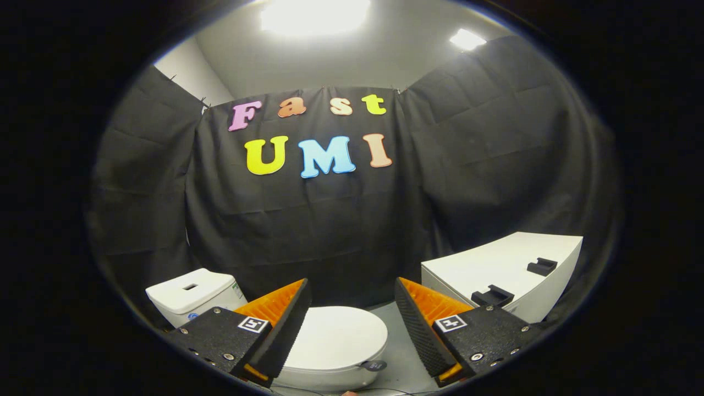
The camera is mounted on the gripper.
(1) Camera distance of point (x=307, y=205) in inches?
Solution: 43.3
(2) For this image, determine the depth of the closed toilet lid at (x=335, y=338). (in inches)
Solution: 12.8
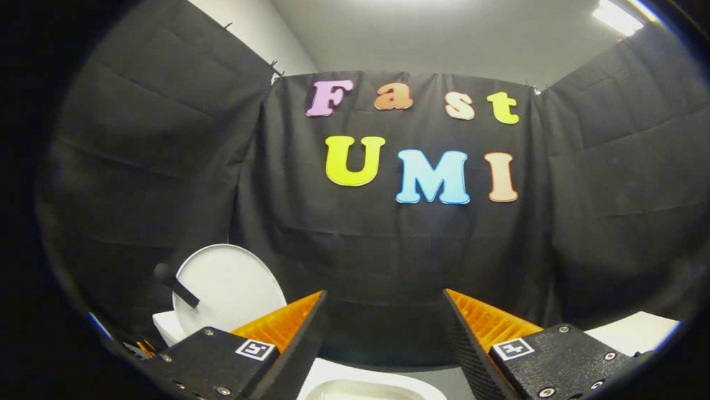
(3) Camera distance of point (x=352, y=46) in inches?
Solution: 110.2
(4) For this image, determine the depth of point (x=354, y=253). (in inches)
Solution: 43.7
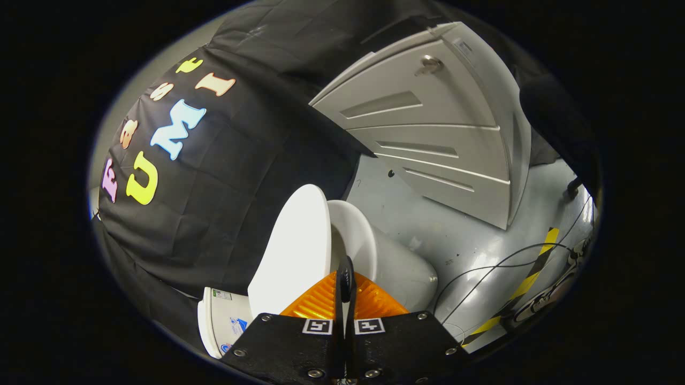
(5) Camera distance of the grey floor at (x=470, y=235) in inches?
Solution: 17.7
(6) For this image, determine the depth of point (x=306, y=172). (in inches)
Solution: 40.0
